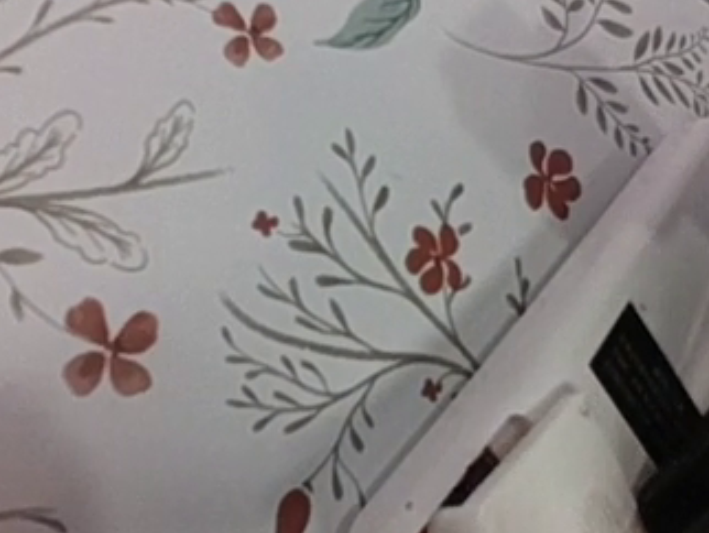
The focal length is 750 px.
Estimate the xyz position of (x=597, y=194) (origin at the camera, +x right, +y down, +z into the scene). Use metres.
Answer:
(0.052, -0.016, 0.155)

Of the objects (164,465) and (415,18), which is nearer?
(164,465)

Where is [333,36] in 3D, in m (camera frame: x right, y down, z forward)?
(-0.004, -0.040, 0.126)

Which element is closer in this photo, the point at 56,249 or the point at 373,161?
the point at 56,249

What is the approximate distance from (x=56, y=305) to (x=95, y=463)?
2.1cm

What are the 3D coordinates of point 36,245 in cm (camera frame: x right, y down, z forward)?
(-4.3, -0.3, 9.5)

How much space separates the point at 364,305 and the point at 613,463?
4.9 cm

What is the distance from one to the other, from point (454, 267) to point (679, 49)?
0.353ft

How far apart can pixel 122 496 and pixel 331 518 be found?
0.032 metres

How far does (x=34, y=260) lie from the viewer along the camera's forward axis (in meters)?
0.095

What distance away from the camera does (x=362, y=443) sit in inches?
4.54

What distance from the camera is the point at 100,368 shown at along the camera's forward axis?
97 millimetres

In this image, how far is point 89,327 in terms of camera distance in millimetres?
97

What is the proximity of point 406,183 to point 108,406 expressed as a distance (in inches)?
2.45

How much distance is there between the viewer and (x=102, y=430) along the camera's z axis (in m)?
0.095

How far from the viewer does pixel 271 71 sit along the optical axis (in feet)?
0.390

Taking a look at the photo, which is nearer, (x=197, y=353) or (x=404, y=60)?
(x=197, y=353)

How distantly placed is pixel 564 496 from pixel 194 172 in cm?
7.3

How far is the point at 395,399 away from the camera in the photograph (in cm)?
12.0

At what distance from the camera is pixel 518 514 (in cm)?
10.0

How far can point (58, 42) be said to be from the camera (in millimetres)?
101
